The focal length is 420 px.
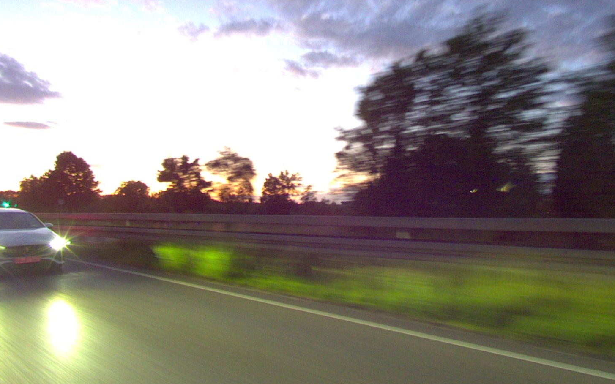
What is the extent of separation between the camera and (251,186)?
33.3 m

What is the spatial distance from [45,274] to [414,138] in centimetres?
1721

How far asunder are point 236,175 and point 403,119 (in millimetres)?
16276

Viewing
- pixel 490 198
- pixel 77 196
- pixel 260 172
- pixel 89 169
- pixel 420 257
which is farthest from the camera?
pixel 89 169

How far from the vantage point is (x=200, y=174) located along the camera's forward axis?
128ft

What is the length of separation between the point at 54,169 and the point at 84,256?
7404 cm

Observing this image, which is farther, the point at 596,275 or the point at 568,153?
the point at 568,153

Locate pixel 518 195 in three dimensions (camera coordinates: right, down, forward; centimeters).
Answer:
(992, 17, 1949)

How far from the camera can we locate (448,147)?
20.1 m

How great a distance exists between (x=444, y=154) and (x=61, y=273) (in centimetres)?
1691

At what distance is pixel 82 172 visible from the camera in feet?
250

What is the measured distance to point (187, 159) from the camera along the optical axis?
3844 cm

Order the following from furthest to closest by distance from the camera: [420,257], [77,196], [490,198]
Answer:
[77,196] → [490,198] → [420,257]

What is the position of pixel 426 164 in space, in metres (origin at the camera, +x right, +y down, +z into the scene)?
(6.27, -1.39, 21.94)

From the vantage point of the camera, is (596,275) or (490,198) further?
(490,198)

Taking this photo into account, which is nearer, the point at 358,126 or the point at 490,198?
the point at 490,198

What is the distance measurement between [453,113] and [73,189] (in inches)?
2813

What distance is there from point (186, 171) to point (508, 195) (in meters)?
27.6

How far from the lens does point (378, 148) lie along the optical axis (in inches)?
858

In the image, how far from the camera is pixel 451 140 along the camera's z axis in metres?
20.4

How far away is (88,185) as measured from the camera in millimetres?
73852

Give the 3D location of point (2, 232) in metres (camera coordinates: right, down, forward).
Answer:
(-7.59, 0.99, 10.76)

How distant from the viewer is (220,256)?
30.2 feet
